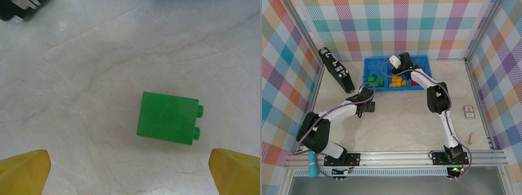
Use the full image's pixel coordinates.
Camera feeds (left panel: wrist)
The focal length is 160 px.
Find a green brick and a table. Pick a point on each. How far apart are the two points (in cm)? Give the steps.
Green brick: pixel (168, 118), depth ≈ 10.9 cm
Table: pixel (74, 90), depth ≈ 15.7 cm
Difference in the image plane ≈ 8.4 cm
Depth difference = 15.7 − 10.9 = 4.8 cm
Distance = √(difference in the image plane² + depth difference²) = √(8.4² + 4.8²) = 9.7 cm
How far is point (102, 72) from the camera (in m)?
0.153
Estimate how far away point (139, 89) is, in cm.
14.6
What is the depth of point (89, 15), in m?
0.159
